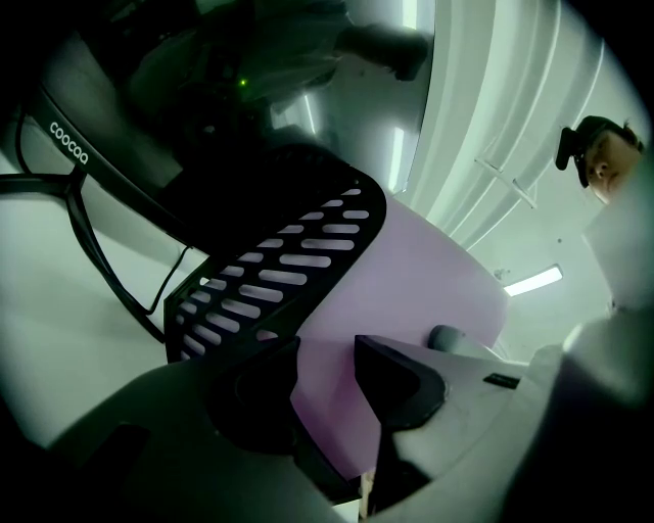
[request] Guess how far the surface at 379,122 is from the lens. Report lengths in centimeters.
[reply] It's roughly 15.0 cm from the lens.
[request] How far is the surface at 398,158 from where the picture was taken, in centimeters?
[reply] The surface at 398,158 sits about 22.1 cm away.
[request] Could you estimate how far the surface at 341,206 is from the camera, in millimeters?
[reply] About 145 mm from the camera.
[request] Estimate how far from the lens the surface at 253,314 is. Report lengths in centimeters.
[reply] 10.7 cm from the camera.
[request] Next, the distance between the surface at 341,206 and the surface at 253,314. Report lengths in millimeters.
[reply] 122 mm or so.
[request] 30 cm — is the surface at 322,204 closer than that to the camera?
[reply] yes
